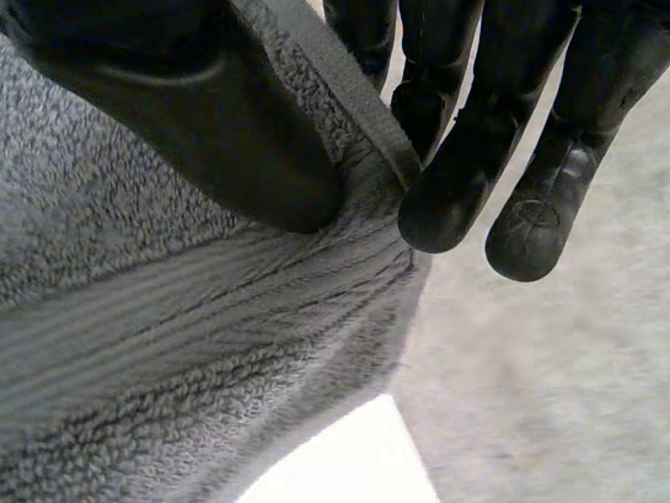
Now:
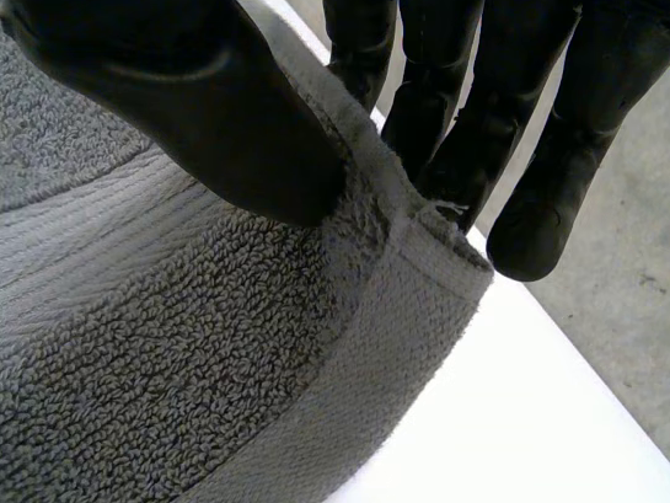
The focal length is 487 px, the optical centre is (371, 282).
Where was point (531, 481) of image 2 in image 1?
out of view
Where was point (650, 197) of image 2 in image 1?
[519, 389]
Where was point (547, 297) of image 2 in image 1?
[422, 445]
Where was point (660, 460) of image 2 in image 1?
out of view
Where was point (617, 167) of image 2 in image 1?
[499, 356]
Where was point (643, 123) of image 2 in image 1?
[525, 327]
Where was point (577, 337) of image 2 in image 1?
[439, 487]
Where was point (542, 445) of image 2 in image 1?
out of view
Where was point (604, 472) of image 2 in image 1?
out of view
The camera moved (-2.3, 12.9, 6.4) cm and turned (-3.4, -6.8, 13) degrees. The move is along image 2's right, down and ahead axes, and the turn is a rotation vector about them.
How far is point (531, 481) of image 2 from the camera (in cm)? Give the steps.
Same point in image 1: out of view, so can't triangulate
Depth by eye ~ 39.4 cm
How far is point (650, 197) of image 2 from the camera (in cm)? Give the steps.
Same point in image 1: (519, 389)
Lens distortion: small
With the camera's turn undone = (519, 389) rotated by (3.4, 6.8, -13) degrees = (601, 320)
Parallax in y = 320 - 197 = 123 px
Pixels from centre = 320 - 282 = 38 px
Depth = (focal length * move down - pixels from centre * move ahead) / parallax = (487 * 12.9 - 38 * 6.4) / 123 = (6282.3 - 243.2) / 123 = 6039.1 / 123 = 49.1 cm
